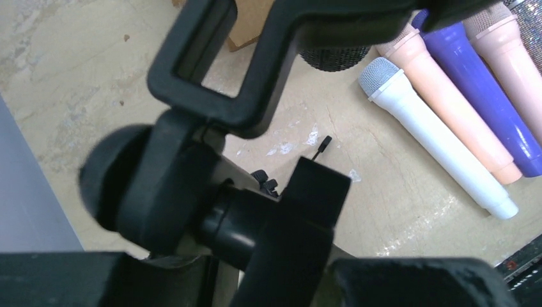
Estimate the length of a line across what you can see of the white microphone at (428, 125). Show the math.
Real span ≈ 23.2 cm
Edge pixels: (367, 67), (518, 211)
Span in pixels = √((518 - 367)² + (211 - 67)²) = 209 px
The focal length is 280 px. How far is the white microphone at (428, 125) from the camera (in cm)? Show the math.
Depth = focal length × real span / span in pixels = 280 × 23.2 / 209 = 31.1 cm
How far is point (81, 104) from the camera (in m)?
0.380
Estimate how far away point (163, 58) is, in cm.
7.3
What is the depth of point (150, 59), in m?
0.382
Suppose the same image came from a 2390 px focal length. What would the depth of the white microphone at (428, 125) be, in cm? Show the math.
Depth = focal length × real span / span in pixels = 2390 × 23.2 / 209 = 265.3 cm
